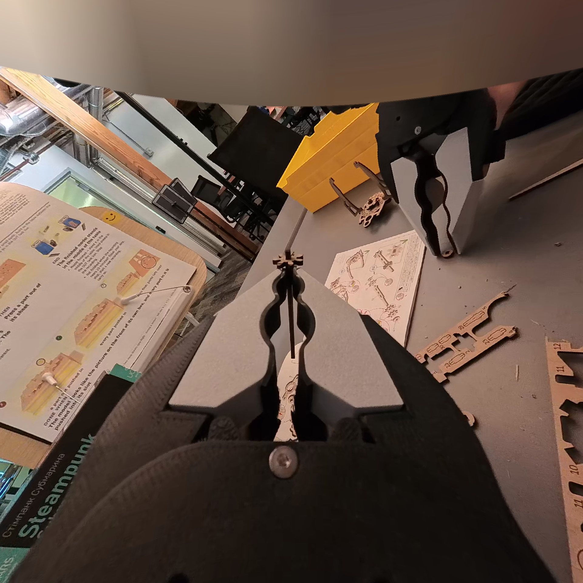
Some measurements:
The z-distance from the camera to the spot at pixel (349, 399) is 0.066 m.
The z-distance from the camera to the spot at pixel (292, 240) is 0.575 m.
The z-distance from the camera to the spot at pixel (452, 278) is 0.224 m.
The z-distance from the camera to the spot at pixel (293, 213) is 0.691 m.
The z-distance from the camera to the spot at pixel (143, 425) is 0.060 m.
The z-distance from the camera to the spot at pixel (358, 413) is 0.063 m.
